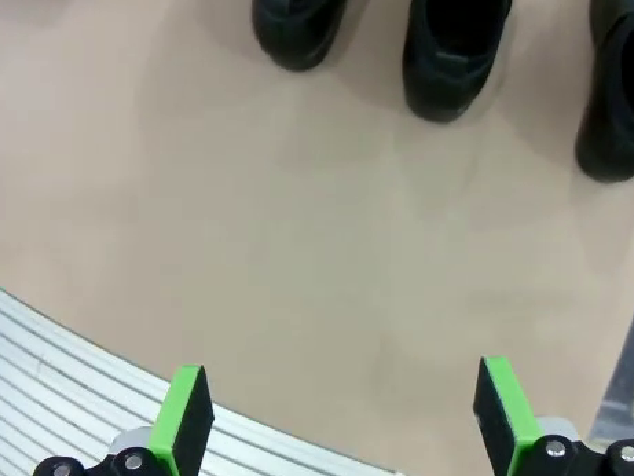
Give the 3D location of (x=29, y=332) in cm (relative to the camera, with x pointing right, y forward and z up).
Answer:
(-39.4, 59.6, -12.9)

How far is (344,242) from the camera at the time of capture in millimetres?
421

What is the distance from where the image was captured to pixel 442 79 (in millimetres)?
342

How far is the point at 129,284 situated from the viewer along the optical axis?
0.439 m

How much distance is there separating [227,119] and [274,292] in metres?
0.162

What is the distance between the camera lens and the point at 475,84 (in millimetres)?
347

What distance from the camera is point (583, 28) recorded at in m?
0.411

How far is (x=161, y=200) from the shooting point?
442mm

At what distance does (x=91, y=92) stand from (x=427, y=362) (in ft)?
1.361

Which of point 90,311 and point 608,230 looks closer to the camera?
point 608,230

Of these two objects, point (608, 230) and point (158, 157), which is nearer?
point (608, 230)

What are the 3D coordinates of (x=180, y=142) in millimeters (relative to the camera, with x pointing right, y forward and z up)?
(-126, 444, 88)

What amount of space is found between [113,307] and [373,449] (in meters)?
0.269

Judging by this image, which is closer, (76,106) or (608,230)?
(608,230)

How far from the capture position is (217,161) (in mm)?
439

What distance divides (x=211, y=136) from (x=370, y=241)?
0.172 meters

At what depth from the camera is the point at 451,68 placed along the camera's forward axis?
0.333 meters

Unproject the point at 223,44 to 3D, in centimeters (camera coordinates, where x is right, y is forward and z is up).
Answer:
(-9.1, 44.8, 18.5)

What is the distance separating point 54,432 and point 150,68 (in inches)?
19.37

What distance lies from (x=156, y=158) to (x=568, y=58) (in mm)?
403

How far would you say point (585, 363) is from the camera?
0.389 meters
